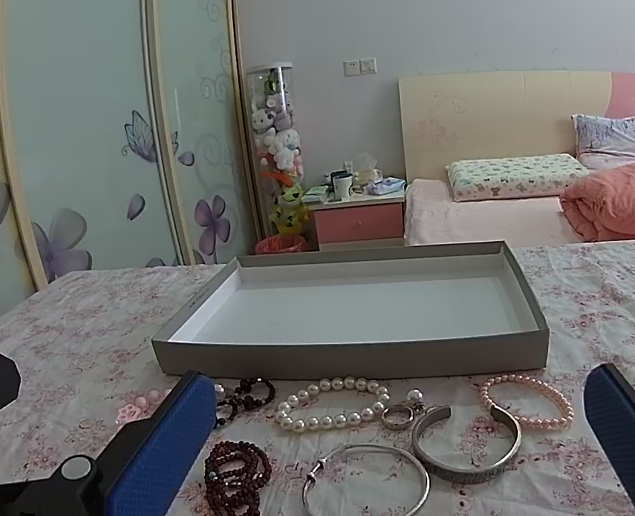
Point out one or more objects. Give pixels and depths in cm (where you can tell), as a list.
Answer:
- shallow grey box (352, 349): 31.9 cm
- thin silver bangle (367, 487)
- dark red bead string (239, 482)
- pink nightstand (359, 219): 214.6 cm
- ring (399, 415)
- small pink pearl bracelet (526, 401)

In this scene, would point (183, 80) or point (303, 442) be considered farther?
point (183, 80)

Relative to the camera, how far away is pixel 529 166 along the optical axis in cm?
189.6

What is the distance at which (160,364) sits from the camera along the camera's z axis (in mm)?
375

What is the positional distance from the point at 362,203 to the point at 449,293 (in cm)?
169.9

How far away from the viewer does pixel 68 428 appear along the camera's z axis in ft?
1.024

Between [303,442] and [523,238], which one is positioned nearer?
[303,442]

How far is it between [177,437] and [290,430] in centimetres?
21.5

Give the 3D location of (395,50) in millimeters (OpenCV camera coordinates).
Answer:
(384, -1101, 2155)

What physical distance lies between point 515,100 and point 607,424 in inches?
92.11

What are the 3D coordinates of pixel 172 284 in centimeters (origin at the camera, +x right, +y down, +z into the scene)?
(-20.4, 3.8, 60.2)

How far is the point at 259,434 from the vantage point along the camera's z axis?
0.292 meters

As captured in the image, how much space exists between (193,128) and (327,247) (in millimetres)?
876

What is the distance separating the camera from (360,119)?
7.610 feet

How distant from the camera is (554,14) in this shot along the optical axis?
1.877m

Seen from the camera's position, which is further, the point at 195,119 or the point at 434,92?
the point at 434,92

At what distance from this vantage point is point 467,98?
6.889 ft

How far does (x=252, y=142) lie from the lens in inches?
97.34
